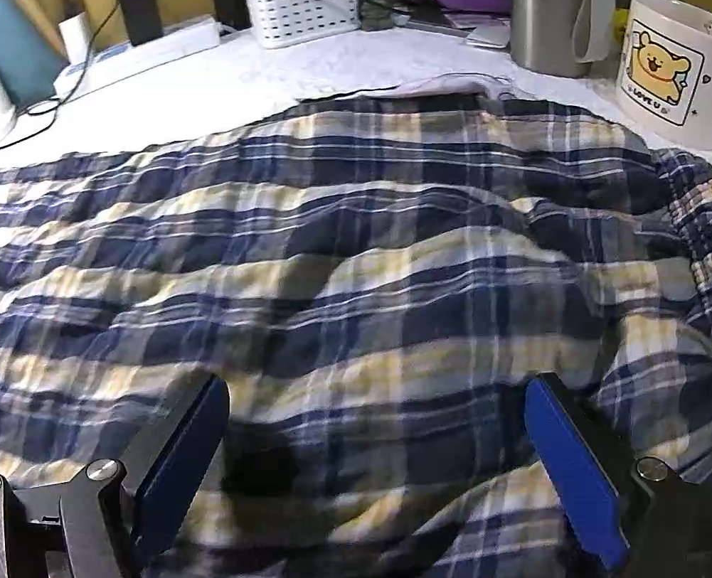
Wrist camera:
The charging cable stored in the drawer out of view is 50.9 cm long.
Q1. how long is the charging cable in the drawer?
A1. The charging cable in the drawer is 50.9 cm long.

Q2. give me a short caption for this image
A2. Gripper over rumpled plaid fabric on a table

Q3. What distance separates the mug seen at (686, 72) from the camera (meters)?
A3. 0.182 meters

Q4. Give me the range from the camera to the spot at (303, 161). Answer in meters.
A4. 0.183 meters

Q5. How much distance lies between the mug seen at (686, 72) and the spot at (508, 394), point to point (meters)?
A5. 0.232 meters

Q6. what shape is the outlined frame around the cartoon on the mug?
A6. It's roughly a square with rounded corners.

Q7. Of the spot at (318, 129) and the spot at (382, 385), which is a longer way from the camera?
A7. the spot at (318, 129)

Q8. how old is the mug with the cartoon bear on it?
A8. I can't tell the mug's age from a photo.

